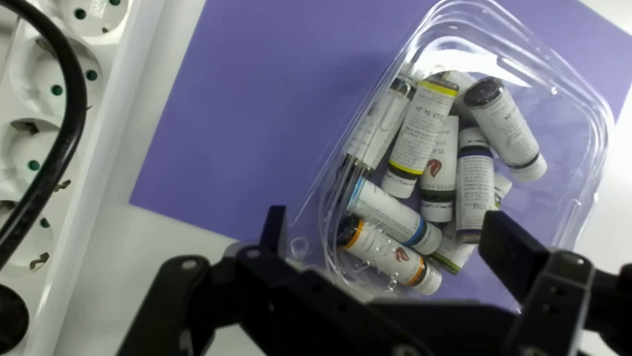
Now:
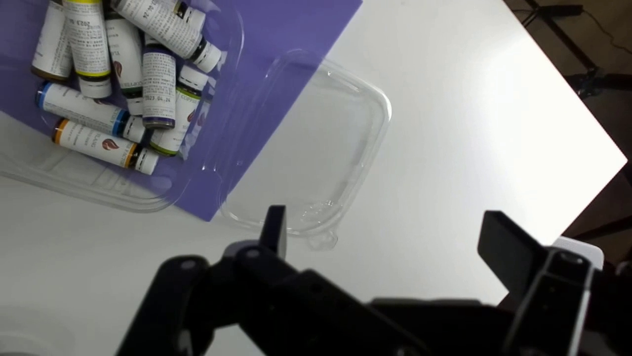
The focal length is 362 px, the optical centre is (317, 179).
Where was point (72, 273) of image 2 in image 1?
out of view
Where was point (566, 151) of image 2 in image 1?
out of view
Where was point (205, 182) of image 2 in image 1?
hidden
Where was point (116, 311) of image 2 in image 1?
out of view
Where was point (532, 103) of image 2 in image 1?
out of view
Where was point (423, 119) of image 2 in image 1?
out of view
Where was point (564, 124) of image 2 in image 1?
out of view
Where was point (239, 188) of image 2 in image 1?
hidden
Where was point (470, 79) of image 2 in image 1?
out of view
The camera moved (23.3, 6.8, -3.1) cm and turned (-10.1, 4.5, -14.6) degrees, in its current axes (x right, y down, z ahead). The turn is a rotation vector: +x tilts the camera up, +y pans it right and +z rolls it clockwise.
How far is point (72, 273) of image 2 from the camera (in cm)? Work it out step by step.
Match in image 1: out of view, so can't triangulate
Estimated depth ≈ 35.3 cm
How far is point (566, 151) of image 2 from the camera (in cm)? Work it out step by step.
Match in image 1: out of view, so can't triangulate
Estimated depth ≈ 45.2 cm
